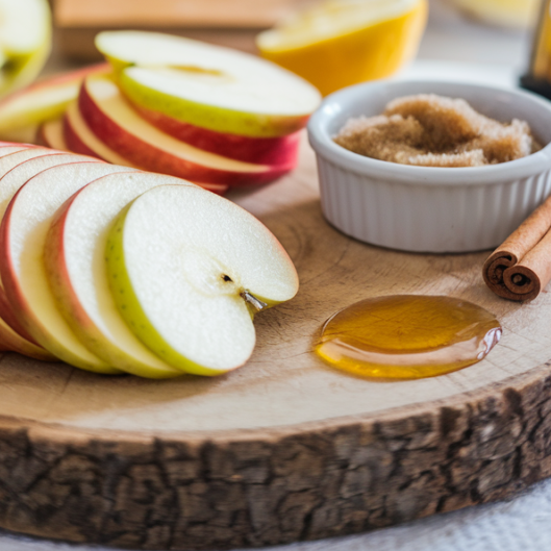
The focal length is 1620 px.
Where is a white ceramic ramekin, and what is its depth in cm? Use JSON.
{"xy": [435, 190], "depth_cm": 52.1}
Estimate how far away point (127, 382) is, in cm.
46.7
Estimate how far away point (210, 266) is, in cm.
48.5
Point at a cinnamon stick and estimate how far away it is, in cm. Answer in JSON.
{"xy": [534, 230], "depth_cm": 51.5}
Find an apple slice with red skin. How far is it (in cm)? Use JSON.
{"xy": [33, 266], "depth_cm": 47.3}
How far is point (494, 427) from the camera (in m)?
0.452
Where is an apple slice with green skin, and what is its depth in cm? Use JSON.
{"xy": [207, 83], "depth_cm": 58.1}
